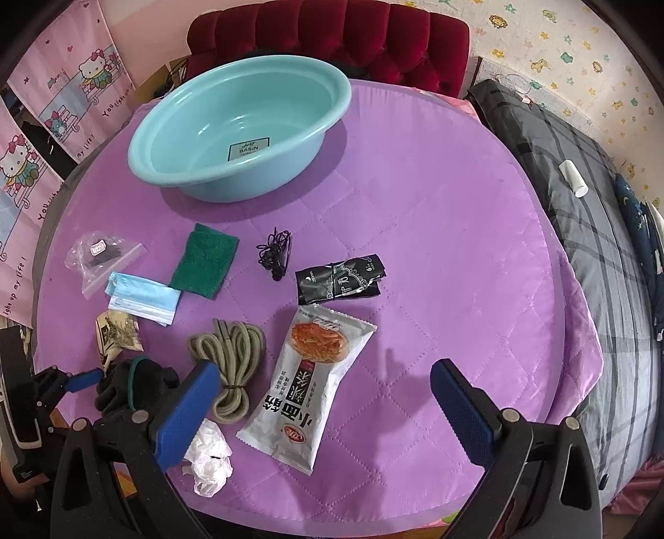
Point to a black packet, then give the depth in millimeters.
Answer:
(340, 278), 221 millimeters

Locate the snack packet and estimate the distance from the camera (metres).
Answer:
(311, 386), 0.193 metres

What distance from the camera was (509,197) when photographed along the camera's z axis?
26.6 cm

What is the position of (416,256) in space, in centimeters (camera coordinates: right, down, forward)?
(8.9, -3.2, 24.6)

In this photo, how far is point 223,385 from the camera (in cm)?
20.0

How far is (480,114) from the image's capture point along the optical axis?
0.85 m

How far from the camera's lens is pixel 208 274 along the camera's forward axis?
0.24 m

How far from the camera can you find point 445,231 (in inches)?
9.98

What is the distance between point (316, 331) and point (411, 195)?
0.19 m

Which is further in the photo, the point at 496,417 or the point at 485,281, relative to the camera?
the point at 485,281

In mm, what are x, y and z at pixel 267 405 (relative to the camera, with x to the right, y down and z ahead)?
(-49, 98, 191)

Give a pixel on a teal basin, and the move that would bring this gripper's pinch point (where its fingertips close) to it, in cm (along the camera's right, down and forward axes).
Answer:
[245,125], offset (-12.7, -28.7, 19.1)

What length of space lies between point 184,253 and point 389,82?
3.566 feet

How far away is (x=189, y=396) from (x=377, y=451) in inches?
7.16

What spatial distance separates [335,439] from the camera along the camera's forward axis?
0.20m

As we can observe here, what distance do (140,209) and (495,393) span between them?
0.49 m

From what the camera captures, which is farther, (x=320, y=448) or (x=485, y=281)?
(x=485, y=281)

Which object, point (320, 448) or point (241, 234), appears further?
point (241, 234)

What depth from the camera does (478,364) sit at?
20.7 centimetres

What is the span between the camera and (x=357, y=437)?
197 millimetres
